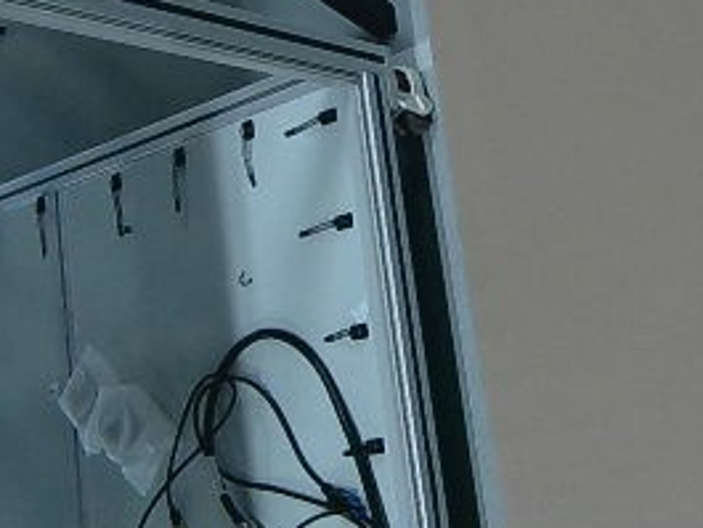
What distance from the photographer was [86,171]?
1706mm

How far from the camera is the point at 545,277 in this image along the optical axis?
1.605 feet

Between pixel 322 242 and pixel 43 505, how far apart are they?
55.9 cm

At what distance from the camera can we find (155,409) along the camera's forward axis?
1573mm

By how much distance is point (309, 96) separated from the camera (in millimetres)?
1460

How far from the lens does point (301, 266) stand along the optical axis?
57.05 inches

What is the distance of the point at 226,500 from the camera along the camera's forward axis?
1.493 m

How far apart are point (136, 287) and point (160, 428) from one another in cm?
18.2

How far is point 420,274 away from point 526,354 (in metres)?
0.887

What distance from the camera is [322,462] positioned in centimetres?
140.9

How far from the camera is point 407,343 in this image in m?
1.337

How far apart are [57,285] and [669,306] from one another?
1.364m

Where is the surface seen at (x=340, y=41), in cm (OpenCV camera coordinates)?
(-1.3, -25.1, 138.8)

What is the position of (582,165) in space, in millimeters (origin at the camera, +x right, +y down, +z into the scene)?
(91, -38, 479)

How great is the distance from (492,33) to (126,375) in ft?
3.897

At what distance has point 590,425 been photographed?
477mm

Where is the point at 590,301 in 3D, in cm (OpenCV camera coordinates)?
(9.3, 1.5, 47.7)
